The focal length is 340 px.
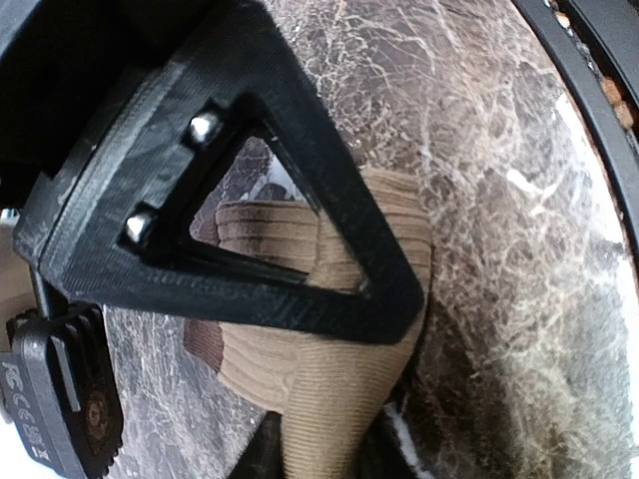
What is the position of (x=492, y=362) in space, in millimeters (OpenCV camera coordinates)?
(52, 35, 84)

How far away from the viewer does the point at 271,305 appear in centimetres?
6.9

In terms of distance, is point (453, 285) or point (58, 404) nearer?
point (58, 404)

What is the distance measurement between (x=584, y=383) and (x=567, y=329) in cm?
1.7

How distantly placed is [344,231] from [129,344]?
0.716ft

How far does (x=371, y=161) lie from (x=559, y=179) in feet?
0.206

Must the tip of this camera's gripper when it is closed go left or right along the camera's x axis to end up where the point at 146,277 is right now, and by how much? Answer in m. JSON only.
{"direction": "left", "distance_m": 0.032}

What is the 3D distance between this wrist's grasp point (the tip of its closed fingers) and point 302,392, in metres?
0.022

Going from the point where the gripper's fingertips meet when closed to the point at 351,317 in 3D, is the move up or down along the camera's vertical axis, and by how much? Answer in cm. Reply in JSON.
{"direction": "up", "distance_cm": 3.5}

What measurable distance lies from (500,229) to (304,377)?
2.64 inches

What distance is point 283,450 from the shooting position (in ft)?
0.234

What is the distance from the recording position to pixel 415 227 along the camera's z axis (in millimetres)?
100

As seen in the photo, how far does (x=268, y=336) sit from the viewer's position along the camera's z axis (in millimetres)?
121

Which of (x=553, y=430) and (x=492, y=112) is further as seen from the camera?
(x=492, y=112)

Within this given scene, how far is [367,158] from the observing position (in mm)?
117

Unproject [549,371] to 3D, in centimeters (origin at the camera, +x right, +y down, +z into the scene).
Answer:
(6.5, 3.6, 7.3)

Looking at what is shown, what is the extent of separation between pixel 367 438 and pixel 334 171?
2.37 inches

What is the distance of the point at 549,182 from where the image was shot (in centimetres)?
8.0

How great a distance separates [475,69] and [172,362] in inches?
8.05

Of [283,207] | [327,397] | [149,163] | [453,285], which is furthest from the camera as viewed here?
[283,207]

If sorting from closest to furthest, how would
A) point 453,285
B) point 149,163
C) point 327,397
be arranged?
point 149,163, point 327,397, point 453,285

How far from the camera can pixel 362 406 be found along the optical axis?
0.075 metres

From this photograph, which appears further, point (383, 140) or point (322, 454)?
point (383, 140)

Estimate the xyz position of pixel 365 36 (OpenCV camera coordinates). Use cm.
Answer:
(2.2, -8.4, 12.3)

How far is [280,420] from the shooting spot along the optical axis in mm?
79

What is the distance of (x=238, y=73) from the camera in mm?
54

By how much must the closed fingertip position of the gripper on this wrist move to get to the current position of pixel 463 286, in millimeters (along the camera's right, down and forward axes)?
(42, -38, 2)
